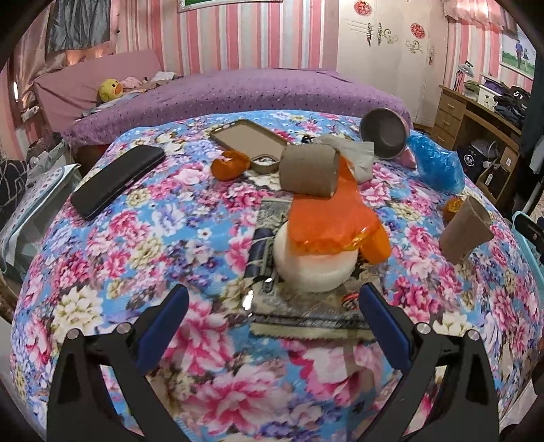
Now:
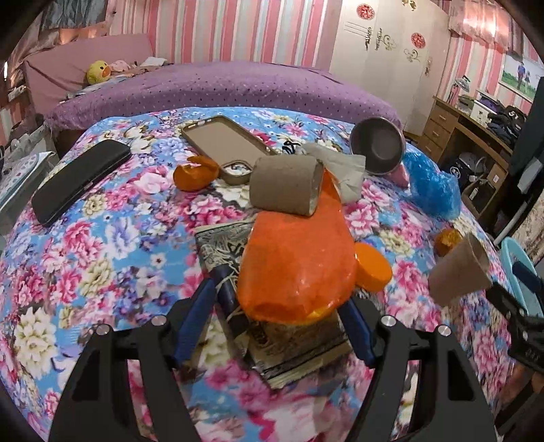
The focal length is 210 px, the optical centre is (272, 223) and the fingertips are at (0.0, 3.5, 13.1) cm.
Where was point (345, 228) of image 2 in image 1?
[362, 201]
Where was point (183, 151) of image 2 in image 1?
[214, 150]
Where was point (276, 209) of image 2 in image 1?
[301, 191]
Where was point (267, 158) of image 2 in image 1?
[292, 148]
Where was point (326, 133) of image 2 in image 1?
[338, 128]
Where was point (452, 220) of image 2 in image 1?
[459, 194]
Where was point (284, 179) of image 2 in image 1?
[308, 164]
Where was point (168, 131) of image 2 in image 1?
[197, 135]
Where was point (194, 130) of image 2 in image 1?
[221, 133]
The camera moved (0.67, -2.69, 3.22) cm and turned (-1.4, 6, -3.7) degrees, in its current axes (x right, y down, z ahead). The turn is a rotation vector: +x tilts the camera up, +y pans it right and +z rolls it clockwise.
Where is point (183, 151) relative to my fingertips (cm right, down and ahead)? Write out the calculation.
In image 1: (214, 150)
Lens distortion: too large to triangulate
Estimated depth ≈ 23.5 cm
Right of the camera ≈ -11.1 cm
Down from the camera ≈ -9.0 cm
Offset = (right, down, depth) - fingertips = (-11.1, -9.0, 23.5) - (0.0, 3.5, 13.1) = (-11.1, -12.5, 10.4) cm
Between the fingers? no
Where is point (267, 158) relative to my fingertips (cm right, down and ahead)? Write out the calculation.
In image 1: (292, 148)
Lens distortion: too large to triangulate
Estimated depth ≈ 17.2 cm
Right of the camera ≈ -0.5 cm
Down from the camera ≈ -5.5 cm
Offset = (right, down, depth) - fingertips = (-0.5, -5.5, 17.2) - (0.0, 3.5, 13.1) = (-0.5, -9.0, 4.1) cm
Between the fingers? no
